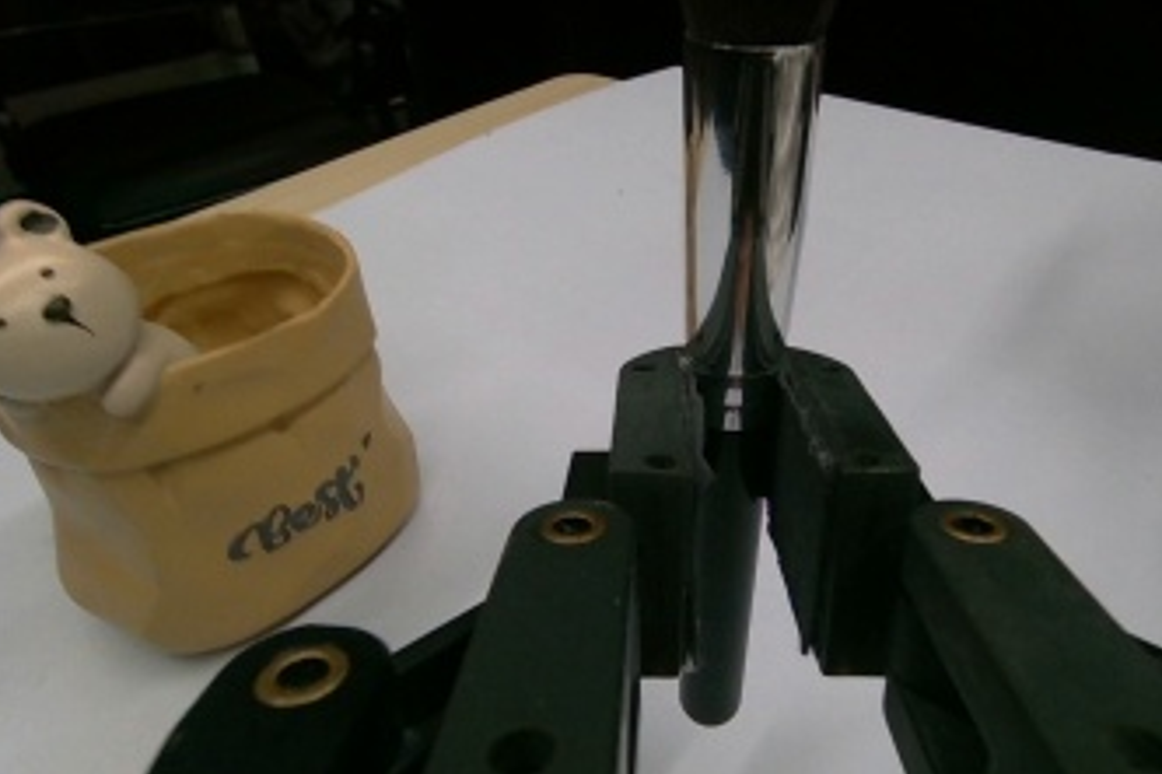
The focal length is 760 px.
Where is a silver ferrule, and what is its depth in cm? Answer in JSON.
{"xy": [747, 85], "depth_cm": 7.4}
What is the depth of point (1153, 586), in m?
0.202
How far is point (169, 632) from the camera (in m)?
0.172
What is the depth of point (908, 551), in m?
0.076
